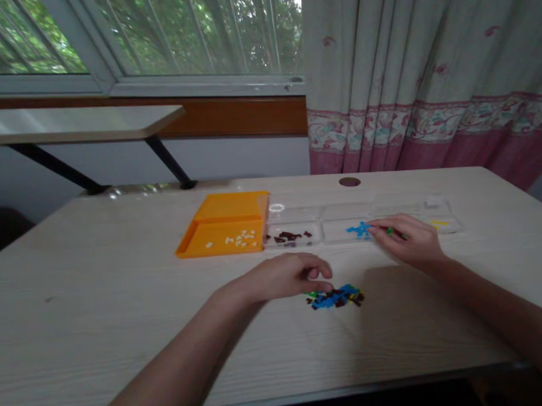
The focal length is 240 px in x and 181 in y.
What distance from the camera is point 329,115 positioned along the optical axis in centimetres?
64.7

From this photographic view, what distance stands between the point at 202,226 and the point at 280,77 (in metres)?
0.579

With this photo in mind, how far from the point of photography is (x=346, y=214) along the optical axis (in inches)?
17.12

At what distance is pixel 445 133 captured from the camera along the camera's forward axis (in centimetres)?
62.9

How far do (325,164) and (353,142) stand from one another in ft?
0.467

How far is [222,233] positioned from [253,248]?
0.077m

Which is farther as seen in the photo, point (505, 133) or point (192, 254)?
point (505, 133)

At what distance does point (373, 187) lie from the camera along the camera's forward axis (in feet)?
1.668

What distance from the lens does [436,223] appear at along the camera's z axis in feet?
1.250

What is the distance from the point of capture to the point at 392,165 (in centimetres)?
71.7

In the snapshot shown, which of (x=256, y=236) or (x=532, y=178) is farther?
(x=532, y=178)

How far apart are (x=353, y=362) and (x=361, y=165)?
0.632 m

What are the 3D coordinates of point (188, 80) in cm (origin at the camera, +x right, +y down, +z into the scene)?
(-22.1, -46.1, 75.1)

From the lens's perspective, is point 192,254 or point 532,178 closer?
point 192,254

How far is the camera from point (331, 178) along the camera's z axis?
577mm

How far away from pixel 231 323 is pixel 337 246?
0.200m

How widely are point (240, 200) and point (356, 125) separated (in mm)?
397

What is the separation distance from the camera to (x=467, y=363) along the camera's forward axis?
0.212m

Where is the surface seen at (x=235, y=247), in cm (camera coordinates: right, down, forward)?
(-5.3, 9.7, 41.7)

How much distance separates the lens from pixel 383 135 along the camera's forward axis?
2.079ft

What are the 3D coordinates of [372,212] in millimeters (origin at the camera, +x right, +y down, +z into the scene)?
(193, 23, 426)
